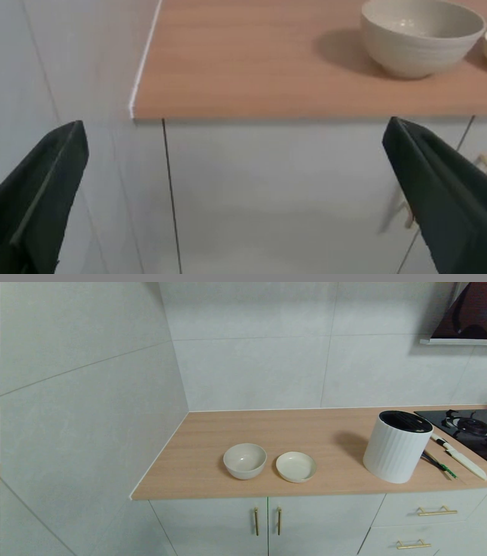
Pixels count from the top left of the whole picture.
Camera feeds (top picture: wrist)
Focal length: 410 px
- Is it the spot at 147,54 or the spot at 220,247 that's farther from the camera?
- The spot at 220,247 sits farther back.
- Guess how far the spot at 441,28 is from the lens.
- Roughly 22.8 inches.
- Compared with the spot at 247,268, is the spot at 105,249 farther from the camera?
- no
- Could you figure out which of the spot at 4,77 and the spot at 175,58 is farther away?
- The spot at 175,58 is further away.
